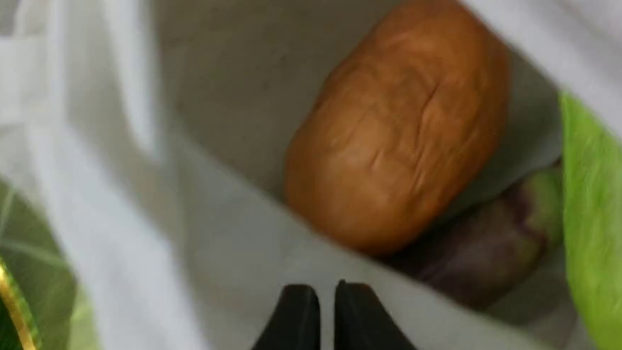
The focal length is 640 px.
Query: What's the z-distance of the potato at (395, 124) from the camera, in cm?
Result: roughly 20.7 cm
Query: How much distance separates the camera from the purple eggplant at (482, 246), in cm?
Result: roughly 22.3 cm
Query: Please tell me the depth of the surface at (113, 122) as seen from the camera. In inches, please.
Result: roughly 7.0 in
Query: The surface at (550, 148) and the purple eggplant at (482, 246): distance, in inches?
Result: roughly 2.2 in
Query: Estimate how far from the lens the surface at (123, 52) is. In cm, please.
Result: roughly 16.9 cm
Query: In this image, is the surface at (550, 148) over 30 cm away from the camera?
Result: no
